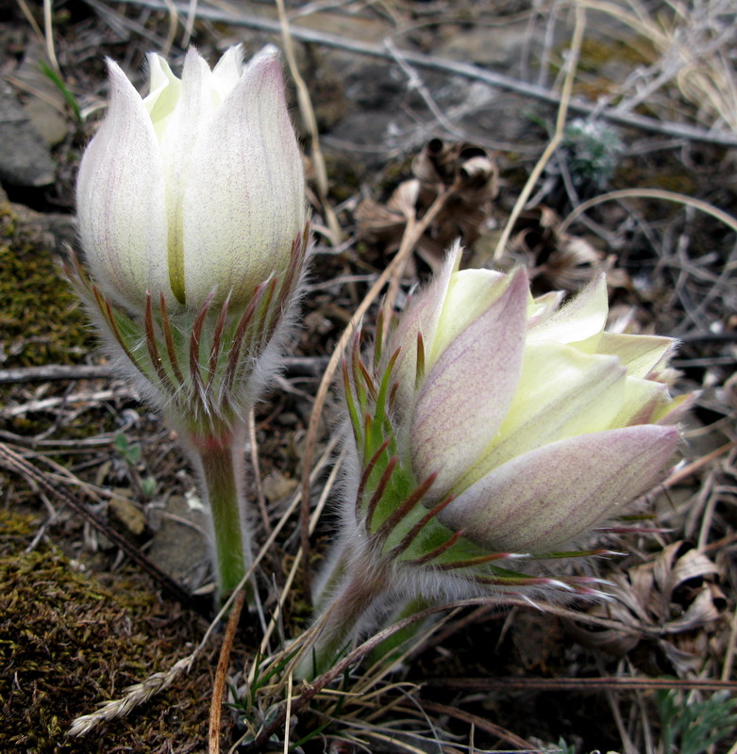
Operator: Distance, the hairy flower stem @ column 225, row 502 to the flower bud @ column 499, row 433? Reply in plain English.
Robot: About 66mm, straight-line.
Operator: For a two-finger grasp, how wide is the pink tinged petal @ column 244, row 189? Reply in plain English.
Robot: 18mm, roughly.
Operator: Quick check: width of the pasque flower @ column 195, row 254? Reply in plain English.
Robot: I'd estimate 39mm.
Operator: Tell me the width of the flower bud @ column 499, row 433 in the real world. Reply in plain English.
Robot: Maybe 52mm.
